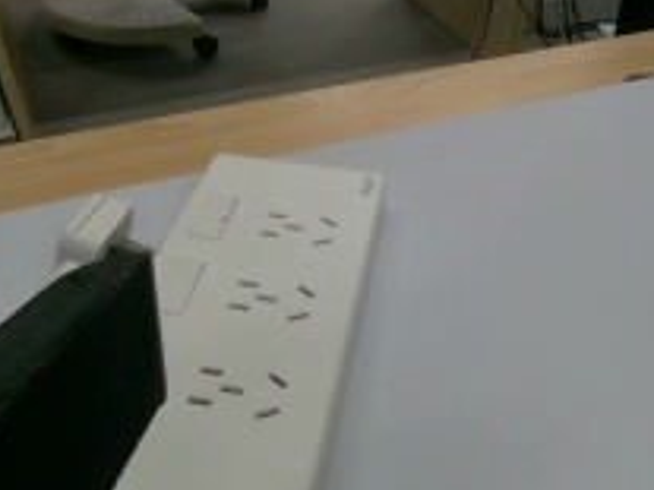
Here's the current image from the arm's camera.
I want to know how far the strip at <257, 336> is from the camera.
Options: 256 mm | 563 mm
256 mm
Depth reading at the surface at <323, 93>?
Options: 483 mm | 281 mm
483 mm
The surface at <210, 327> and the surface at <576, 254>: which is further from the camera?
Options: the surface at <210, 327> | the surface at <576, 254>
the surface at <576, 254>
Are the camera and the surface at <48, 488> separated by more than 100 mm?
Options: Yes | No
No
